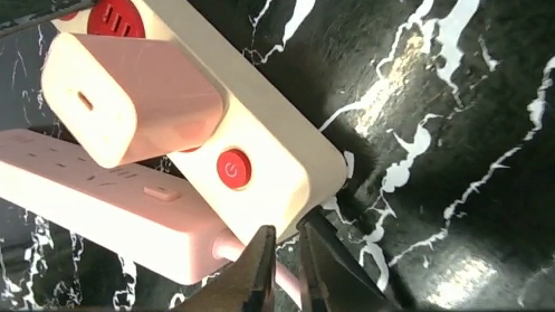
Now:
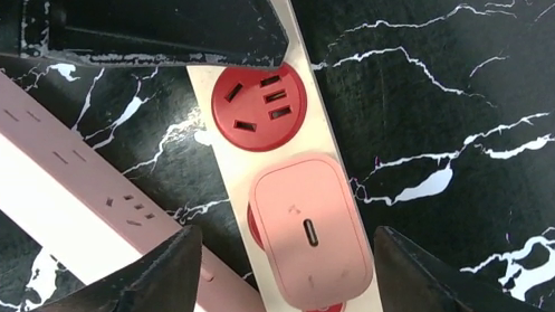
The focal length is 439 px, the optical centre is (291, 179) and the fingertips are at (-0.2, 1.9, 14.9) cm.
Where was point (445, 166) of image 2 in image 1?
out of view
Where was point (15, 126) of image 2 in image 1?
[31, 160]
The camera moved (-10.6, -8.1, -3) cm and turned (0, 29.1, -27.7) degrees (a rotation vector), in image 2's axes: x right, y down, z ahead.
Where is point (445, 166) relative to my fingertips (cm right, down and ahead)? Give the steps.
Same point in image 1: out of view, so can't triangulate
Estimated depth ≈ 18.8 cm
Right of the camera = (x - centre x) * depth / focal length = (445 - 291) * 18.8 / 439 = 6.6 cm
Down from the camera = (y - centre y) * depth / focal length = (166 - 179) * 18.8 / 439 = -0.6 cm
Offset = (right, down, depth) - fingertips = (6.6, -0.6, 18.8) - (-0.2, 1.9, 14.9) = (6.8, -2.5, 3.9) cm
Would closing now pinch that exact spot? no
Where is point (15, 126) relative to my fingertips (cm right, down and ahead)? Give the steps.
Same point in image 1: (31, 160)
Lens distortion: small
With the camera's turn undone = (31, 160) rotated by (0, -29.1, 27.7) degrees = (-363, -126)
Shift in x = -363 - 15 = -378 px
Pixels from centre = -363 - 291 = -654 px
Depth = (focal length * move right - pixels from centre * move ahead) / shift = (439 * (-10.6) - (-654) * (-3)) / (-378) = (-4653.4 - 1962) / (-378) = -6615.4 / (-378) = 17.5 cm
Right of the camera ≈ -11.2 cm
Down from the camera ≈ -2.1 cm
Offset = (right, down, depth) - fingertips = (-11.2, -2.1, 17.5) - (-0.2, 1.9, 14.9) = (-11.0, -4.0, 2.6) cm
Would closing now pinch that exact spot? no
